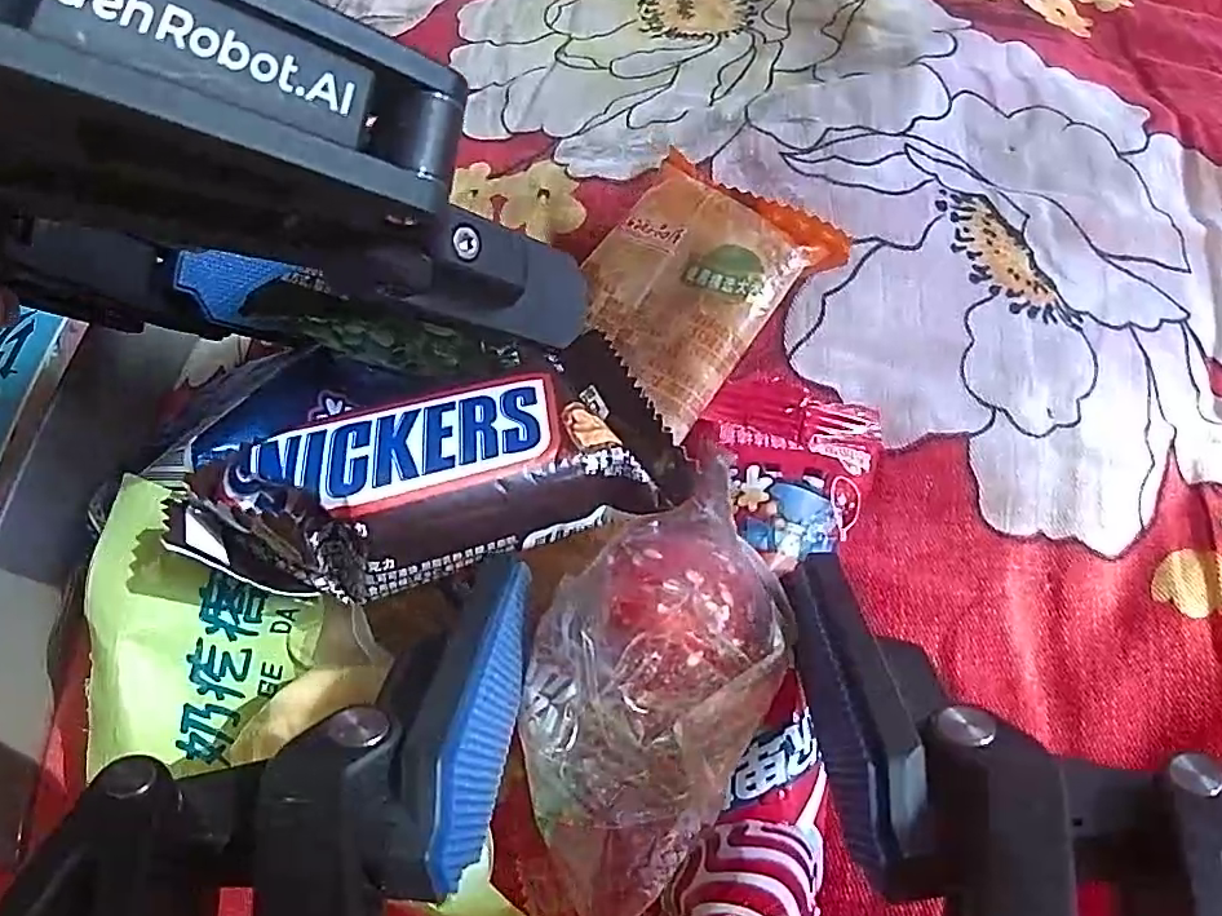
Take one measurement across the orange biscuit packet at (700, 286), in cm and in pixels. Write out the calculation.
True size ≈ 3.4 cm
Edges: (624, 220), (755, 335)
Apparent size = √((755 − 624)² + (335 − 220)²) = 174 px
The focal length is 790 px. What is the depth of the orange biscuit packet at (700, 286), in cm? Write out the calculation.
Depth = focal length × true size ÷ apparent size = 790 × 3.4 ÷ 174 = 15.4 cm
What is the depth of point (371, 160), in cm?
7.7
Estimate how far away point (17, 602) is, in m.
0.136
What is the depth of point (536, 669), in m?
0.109
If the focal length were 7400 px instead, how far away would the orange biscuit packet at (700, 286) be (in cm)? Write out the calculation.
Depth = focal length × true size ÷ apparent size = 7400 × 3.4 ÷ 174 = 144.6 cm
